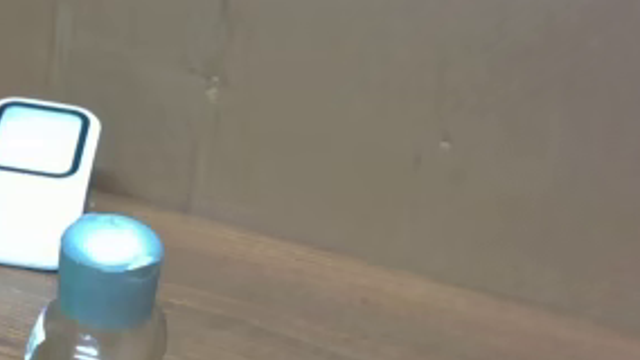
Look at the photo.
At what distance from the camera does pixel (x=523, y=84) appear? Round it. 59 centimetres
Is pixel (x=503, y=154) more than 120 centimetres from where the picture was taken? Return a boolean. false
Determine whether pixel (x=143, y=5) is positioned at a distance of less than 35 centimetres from the camera. Return a boolean. false
What distance is pixel (x=309, y=32) from the camera at? Round it. 60 centimetres
How far off is pixel (x=472, y=131) from whoever took this picture? Round it. 60 centimetres
